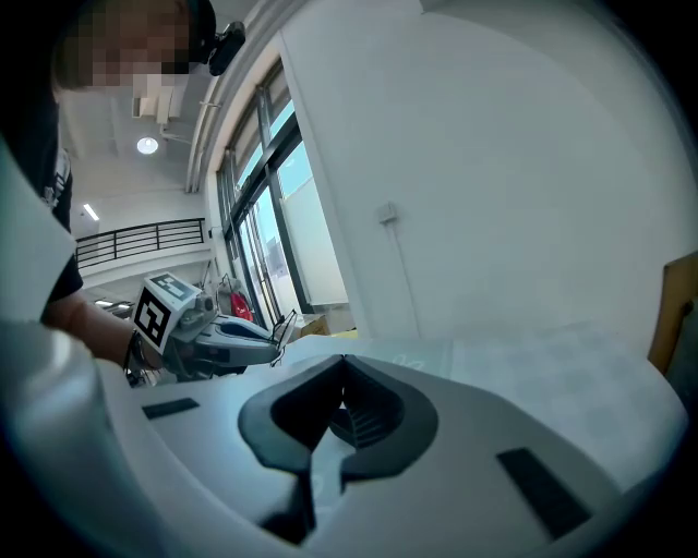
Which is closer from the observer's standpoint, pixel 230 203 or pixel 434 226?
pixel 434 226

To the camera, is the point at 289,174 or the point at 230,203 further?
the point at 230,203

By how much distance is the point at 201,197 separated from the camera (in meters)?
3.51

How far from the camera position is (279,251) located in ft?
6.39

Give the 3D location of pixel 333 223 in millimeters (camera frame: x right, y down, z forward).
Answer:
(-81, -309, 939)

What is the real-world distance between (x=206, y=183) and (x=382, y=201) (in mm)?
4941

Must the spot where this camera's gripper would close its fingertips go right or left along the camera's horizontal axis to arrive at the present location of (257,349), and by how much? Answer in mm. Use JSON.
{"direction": "left", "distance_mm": 104}

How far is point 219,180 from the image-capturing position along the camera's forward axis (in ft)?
10.64

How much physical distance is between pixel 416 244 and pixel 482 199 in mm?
333

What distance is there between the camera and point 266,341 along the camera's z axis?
0.20 meters

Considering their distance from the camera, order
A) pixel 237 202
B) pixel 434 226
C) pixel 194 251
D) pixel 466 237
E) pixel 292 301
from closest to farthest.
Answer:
pixel 466 237 < pixel 434 226 < pixel 292 301 < pixel 237 202 < pixel 194 251

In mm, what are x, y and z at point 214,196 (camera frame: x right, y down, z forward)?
(-3305, -1992, 3214)

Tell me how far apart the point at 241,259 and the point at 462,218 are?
328.0cm

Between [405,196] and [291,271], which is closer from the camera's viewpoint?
[405,196]

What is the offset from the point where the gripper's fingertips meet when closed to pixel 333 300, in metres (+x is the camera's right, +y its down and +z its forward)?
(-0.128, 0.180, 1.492)

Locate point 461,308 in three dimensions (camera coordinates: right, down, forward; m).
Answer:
(0.502, 0.142, 0.629)

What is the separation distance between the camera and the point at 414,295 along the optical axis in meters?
0.76

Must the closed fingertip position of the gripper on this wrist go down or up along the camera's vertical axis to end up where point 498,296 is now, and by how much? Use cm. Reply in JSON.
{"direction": "down", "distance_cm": 3.0}

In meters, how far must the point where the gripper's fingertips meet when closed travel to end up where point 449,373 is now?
0.36

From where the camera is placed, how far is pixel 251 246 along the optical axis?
7.745 feet

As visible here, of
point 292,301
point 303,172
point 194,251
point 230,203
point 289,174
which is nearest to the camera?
point 303,172

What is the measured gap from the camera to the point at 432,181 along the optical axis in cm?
59.5

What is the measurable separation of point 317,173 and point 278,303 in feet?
6.17

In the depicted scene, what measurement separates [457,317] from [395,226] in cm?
50.9

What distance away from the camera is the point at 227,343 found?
0.16m

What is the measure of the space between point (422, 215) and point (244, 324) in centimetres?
73.4

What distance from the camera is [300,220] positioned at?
1.63 m
